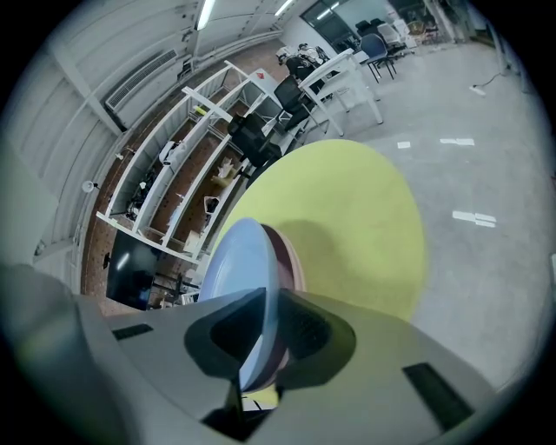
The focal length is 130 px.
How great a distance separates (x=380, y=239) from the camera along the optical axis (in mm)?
115

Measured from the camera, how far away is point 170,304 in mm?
1779

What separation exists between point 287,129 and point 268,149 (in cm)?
88.2

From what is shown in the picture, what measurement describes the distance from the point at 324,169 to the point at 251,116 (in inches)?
62.19

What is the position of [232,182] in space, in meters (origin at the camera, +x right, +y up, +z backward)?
(-0.582, 0.581, -1.698)

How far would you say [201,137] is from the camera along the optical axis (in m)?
1.856

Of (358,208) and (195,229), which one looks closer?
(358,208)

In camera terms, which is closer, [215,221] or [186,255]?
[186,255]

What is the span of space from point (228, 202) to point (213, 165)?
720 millimetres

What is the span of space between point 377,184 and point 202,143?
2.630 metres

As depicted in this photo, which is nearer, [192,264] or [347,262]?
[347,262]

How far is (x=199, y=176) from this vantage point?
145.8 centimetres

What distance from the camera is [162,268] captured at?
1.820 meters

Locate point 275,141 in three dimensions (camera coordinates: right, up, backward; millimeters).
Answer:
(16, 1804, -2527)

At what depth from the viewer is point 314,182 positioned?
234 millimetres

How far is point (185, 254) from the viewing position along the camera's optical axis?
1.640m

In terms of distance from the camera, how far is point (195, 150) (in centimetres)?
186.9
